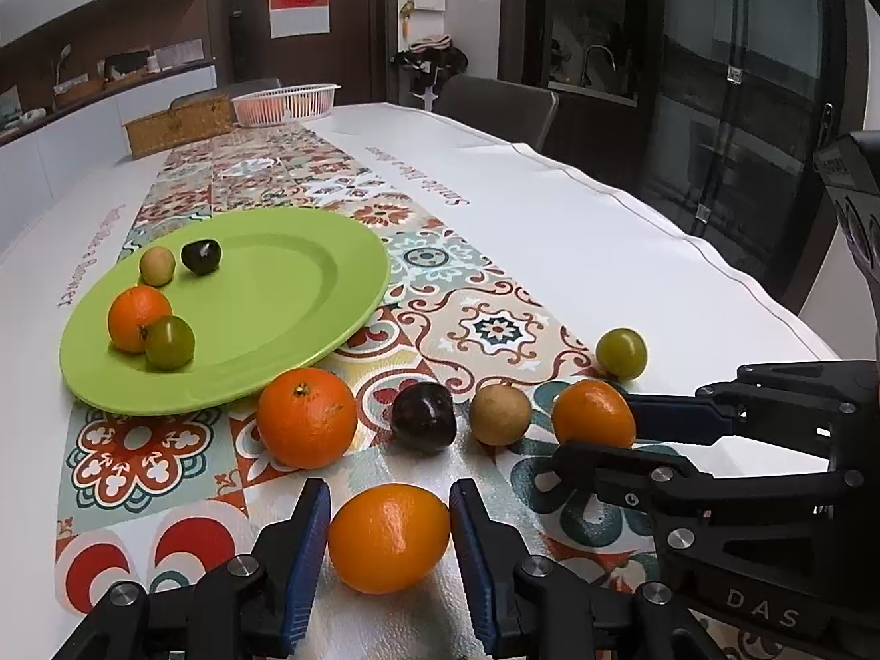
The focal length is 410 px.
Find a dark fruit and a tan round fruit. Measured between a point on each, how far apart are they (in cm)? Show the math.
Dark fruit: at (421, 415), depth ≈ 15.5 cm
Tan round fruit: at (499, 415), depth ≈ 15.4 cm
Difference across the image ≈ 3.0 cm
Depth difference = 15.5 - 15.4 = 0.1 cm
Straight-line distance = sqrt(difference across the image^2 + depth difference^2) = sqrt(3.0^2 + 0.1^2) = 3.0 cm
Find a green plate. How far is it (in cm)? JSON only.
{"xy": [299, 277], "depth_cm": 25.4}
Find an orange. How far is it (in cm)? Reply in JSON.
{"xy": [388, 535], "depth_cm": 10.5}
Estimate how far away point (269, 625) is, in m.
0.064
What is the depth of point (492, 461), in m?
0.163
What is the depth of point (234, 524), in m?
0.144
